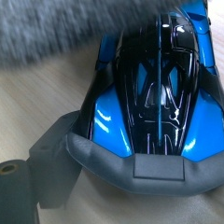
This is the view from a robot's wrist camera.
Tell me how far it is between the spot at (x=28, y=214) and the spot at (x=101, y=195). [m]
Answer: 0.054 metres.
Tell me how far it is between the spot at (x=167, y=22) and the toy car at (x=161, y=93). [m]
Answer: 0.034 metres.
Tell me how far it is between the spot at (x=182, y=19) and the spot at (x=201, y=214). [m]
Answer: 0.090 metres.
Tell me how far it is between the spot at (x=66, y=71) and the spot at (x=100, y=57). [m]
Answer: 0.046 metres.
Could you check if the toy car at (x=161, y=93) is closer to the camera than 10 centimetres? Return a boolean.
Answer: True
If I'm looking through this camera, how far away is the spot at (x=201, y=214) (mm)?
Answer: 87 millimetres.
